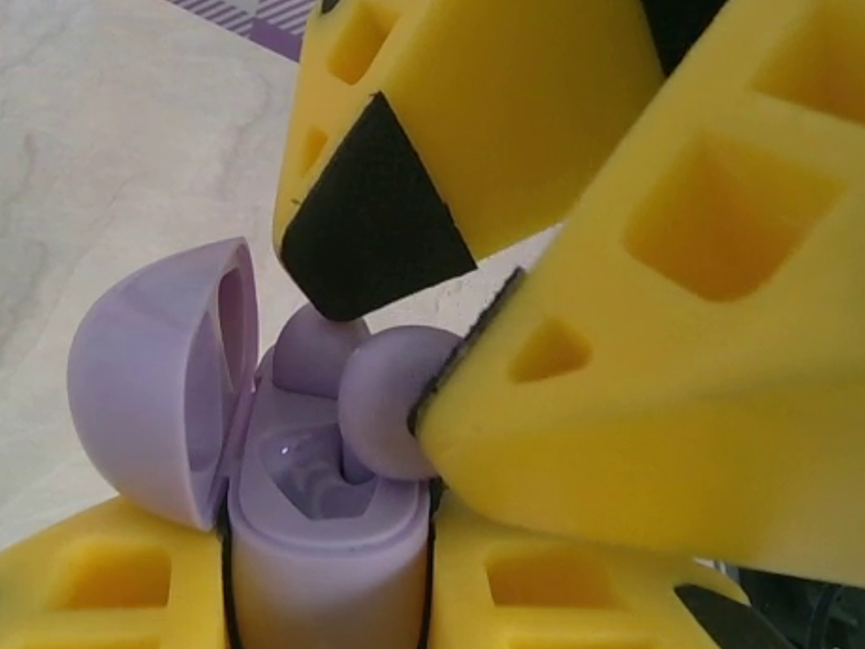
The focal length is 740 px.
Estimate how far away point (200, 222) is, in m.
0.455
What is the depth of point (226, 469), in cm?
7.7
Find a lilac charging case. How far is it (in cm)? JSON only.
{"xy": [183, 424], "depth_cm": 6.6}
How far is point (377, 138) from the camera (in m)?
0.083
